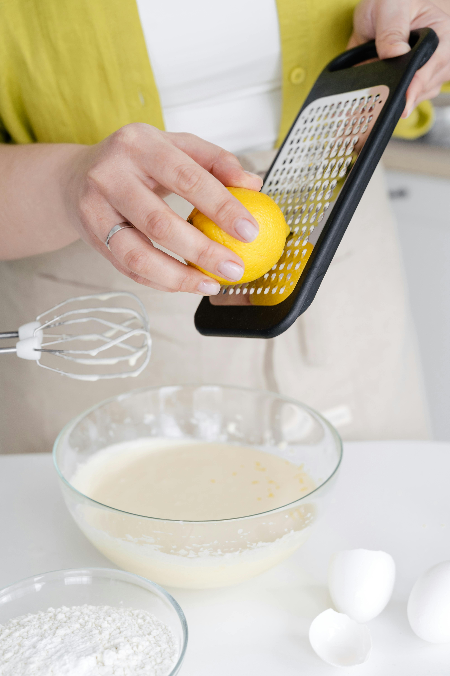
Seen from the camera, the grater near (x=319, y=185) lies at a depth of 54.1 centimeters.
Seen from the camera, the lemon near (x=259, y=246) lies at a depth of 51.2 centimeters.
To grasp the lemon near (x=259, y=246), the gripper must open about 6.2 centimeters.
